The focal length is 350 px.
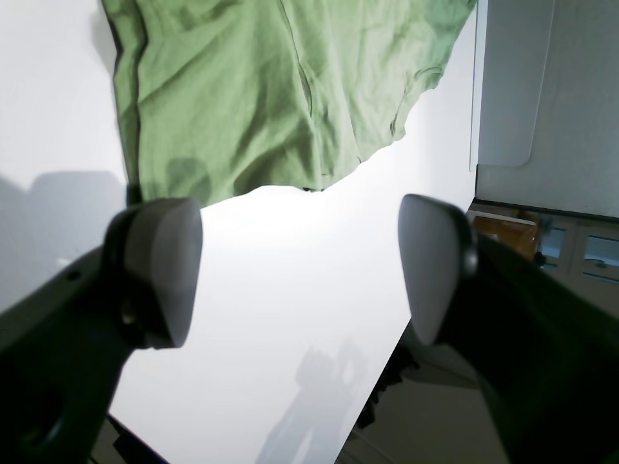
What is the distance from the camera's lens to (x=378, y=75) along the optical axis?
0.375 meters

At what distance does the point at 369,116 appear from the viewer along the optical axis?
1.238ft

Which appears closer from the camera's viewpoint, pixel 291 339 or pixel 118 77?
pixel 118 77

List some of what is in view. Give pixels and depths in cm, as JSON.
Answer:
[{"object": "T-shirt", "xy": [255, 96], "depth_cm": 23.4}]

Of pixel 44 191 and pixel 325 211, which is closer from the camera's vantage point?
pixel 44 191

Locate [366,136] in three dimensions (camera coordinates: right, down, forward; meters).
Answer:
(0.060, -0.101, 0.380)

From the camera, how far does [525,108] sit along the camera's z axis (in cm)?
73.6

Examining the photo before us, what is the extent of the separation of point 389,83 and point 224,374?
346mm

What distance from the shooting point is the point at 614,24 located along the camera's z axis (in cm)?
60.0

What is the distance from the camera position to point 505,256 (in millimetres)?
78

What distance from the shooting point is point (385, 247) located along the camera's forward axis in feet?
1.698

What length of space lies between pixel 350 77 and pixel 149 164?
0.718 ft

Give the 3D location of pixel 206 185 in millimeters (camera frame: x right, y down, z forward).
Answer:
(-66, -29, 223)

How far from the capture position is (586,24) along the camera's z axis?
620 mm

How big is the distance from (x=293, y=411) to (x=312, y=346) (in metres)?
0.084

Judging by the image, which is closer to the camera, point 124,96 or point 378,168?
point 124,96

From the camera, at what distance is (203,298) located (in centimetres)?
25.3

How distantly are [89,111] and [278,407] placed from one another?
348 mm
